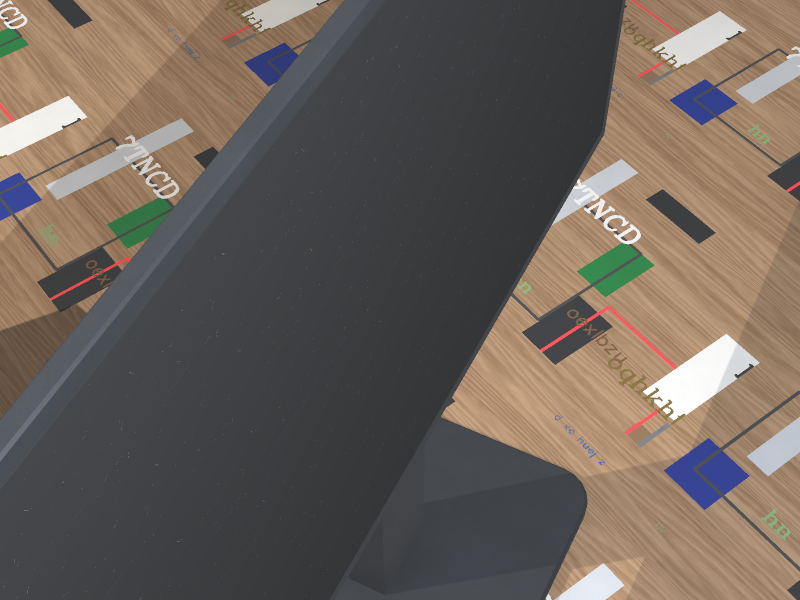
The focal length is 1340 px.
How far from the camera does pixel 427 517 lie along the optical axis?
879 millimetres

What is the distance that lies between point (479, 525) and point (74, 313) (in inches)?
13.65

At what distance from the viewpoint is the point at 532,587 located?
848 millimetres

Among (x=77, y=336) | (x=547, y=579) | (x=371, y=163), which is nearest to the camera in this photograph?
(x=77, y=336)

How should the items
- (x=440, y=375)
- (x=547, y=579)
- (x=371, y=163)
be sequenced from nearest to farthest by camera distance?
(x=371, y=163)
(x=440, y=375)
(x=547, y=579)

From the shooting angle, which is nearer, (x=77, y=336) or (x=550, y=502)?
(x=77, y=336)

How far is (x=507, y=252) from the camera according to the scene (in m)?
0.771

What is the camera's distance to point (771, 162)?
1093 mm

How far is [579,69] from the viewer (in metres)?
0.772

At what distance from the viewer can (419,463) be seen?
0.803 metres

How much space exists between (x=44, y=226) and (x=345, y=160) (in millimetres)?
623

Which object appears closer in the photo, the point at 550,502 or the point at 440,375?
the point at 440,375

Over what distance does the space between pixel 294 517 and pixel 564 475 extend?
353 millimetres

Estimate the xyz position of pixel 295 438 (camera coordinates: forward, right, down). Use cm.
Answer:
(54.6, -4.2, 5.6)

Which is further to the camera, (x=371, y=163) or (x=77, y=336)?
(x=371, y=163)

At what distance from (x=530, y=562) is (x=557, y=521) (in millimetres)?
35

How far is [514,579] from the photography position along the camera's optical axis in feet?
2.792

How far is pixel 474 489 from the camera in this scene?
0.892 meters

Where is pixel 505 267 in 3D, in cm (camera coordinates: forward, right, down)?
(78.0, 6.1, -1.9)

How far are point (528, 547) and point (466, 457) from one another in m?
0.078

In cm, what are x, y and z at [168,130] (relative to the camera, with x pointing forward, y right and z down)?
(111.8, -19.3, -14.1)

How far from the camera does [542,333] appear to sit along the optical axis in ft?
3.232

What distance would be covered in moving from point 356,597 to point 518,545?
0.110 m
